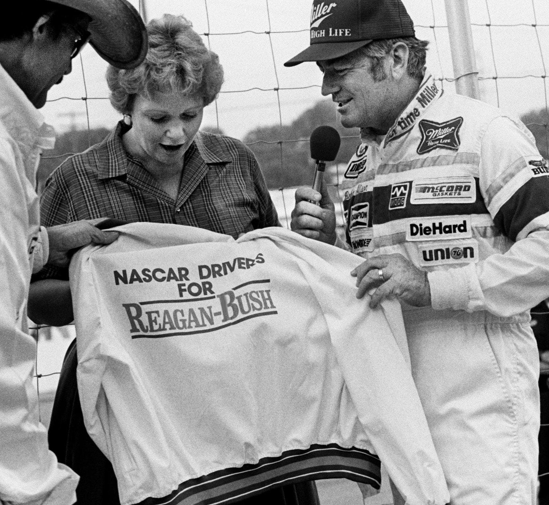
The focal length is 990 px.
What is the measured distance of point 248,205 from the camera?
2772 millimetres

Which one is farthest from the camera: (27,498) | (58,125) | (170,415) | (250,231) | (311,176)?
(311,176)

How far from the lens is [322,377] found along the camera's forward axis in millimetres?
2395

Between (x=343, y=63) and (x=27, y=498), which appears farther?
(x=343, y=63)

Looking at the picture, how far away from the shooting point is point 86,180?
2.62 meters

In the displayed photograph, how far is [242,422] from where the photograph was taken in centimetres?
233

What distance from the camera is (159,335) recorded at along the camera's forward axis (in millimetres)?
2322

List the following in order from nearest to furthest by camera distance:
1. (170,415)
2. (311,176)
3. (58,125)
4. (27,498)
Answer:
(27,498) < (170,415) < (58,125) < (311,176)

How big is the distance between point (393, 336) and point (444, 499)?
40 centimetres

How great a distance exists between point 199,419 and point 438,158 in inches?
35.0

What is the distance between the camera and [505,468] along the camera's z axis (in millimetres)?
2430

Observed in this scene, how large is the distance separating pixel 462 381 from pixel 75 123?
2048 millimetres

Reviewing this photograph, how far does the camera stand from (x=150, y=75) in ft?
8.63

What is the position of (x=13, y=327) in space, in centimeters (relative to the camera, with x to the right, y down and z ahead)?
(-45, 13, 168)

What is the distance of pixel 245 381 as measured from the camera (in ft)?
7.67

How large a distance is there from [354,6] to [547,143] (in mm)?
1425

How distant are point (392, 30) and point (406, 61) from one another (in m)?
0.09

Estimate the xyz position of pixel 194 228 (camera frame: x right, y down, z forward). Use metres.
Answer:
(-0.20, -0.06, 2.47)

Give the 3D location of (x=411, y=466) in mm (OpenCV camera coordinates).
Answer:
(320, 501, 2324)

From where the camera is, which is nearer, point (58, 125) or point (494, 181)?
point (494, 181)

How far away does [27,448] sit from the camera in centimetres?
175

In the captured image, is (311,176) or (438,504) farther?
(311,176)

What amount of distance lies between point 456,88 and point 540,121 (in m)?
0.89
